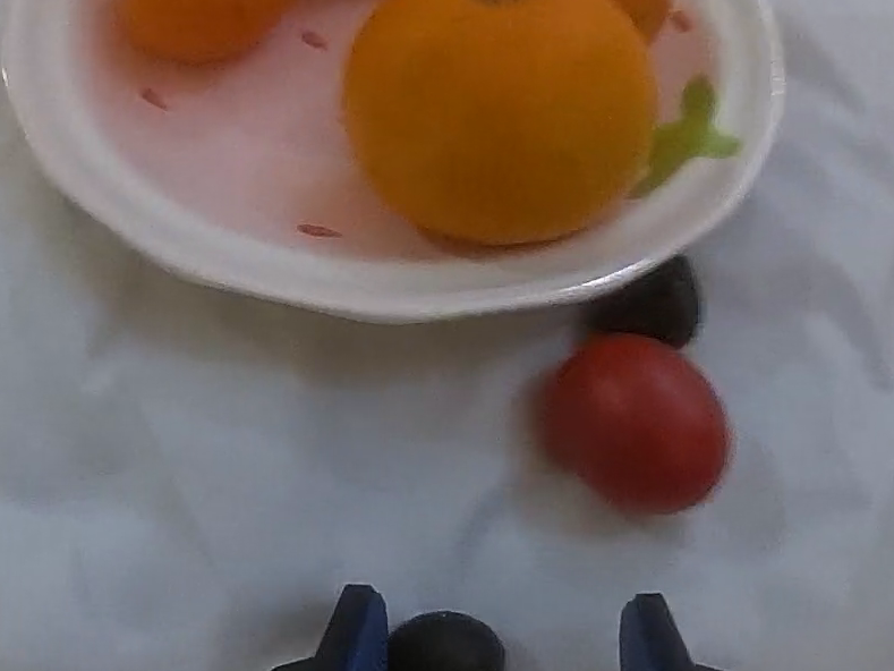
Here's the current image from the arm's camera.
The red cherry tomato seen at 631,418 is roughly 3.8cm across.
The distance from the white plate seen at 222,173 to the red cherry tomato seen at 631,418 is 10.1cm.
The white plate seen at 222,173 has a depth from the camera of 13.7cm.
